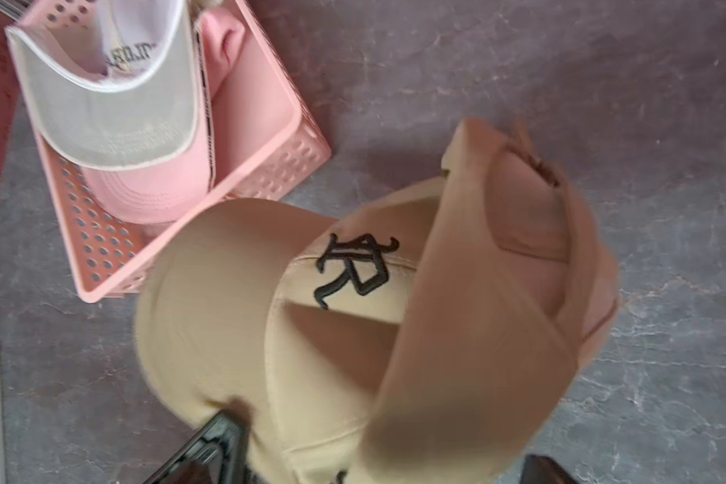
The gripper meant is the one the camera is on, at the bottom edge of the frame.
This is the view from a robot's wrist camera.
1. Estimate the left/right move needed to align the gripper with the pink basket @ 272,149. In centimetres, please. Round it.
About 7 centimetres to the left.
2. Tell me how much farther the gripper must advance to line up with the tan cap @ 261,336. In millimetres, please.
70 millimetres.
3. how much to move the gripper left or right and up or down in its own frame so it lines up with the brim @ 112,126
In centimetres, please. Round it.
It's 26 centimetres to the left and 4 centimetres up in the gripper's frame.
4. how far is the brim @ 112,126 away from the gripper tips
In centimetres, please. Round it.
43 centimetres away.
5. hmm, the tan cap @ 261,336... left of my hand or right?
For the tan cap @ 261,336, it's left.
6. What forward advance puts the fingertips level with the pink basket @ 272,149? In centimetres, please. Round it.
Around 23 centimetres forward.
